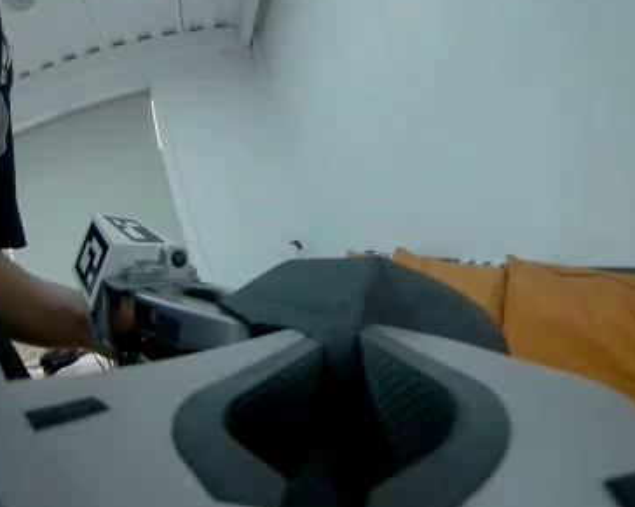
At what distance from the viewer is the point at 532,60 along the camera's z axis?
387 millimetres

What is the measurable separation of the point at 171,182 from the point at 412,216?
6.100ft

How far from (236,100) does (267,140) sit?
0.470m

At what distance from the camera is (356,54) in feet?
3.066

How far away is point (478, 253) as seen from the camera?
32.05 inches

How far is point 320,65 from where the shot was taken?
3.993 ft

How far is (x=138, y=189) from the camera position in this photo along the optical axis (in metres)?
1.964

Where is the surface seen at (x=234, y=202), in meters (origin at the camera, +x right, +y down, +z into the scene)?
(-0.688, -0.399, 2.111)

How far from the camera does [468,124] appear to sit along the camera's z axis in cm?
64.5

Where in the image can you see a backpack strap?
(327, 450)

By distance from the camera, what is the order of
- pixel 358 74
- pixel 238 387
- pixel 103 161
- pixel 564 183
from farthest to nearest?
pixel 103 161, pixel 358 74, pixel 564 183, pixel 238 387

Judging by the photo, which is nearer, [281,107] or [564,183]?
[564,183]

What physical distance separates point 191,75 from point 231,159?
2.856ft

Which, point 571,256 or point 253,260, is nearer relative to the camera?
point 571,256

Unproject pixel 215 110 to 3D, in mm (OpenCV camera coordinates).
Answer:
(-914, -1188, 1986)

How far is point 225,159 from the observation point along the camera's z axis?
2.058 metres

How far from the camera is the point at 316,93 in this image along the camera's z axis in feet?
4.431
